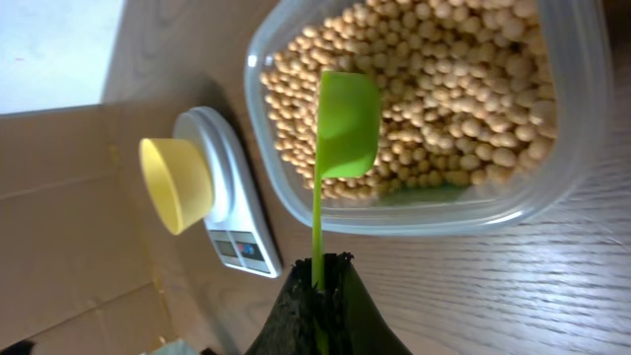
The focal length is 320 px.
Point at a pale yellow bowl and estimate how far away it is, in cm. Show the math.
Position in the image: (175, 174)
Edge pixels: (161, 139), (194, 221)
Apparent size = √((194 − 161)² + (221 − 139)²) = 88 px
Real size ≈ 9.8 cm
Distance from the camera = focal length × real size ÷ apparent size = 320 × 9.8 ÷ 88 = 35.6 cm
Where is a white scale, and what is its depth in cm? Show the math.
Position in the image: (238, 230)
Edge pixels: (195, 107), (254, 273)
Apparent size = √((254 − 195)² + (273 − 107)²) = 176 px
Real size ≈ 21.7 cm
Distance from the camera = focal length × real size ÷ apparent size = 320 × 21.7 ÷ 176 = 39.5 cm
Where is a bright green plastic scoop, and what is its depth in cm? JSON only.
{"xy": [349, 112], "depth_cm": 12.4}
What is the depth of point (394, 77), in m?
0.144
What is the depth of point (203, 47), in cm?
38.1
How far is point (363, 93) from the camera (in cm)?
12.7
